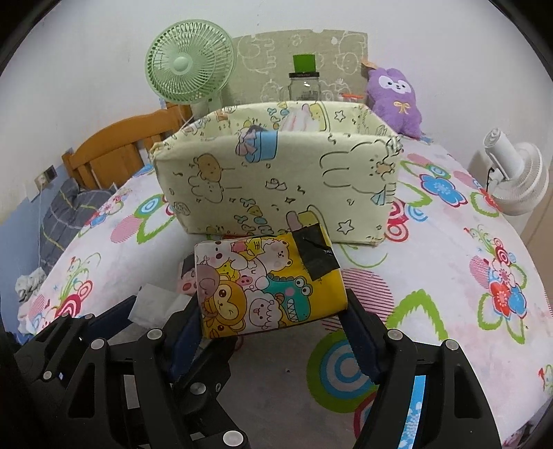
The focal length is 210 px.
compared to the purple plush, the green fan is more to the left in this shot.
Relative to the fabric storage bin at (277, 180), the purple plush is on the right in the image.
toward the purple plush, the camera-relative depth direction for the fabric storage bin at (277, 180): farther
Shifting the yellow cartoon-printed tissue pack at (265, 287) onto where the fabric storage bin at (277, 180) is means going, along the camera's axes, 0.6 centimeters right, 6.3 centimeters up and 4.5 centimeters forward.
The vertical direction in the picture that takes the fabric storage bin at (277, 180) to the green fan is up.
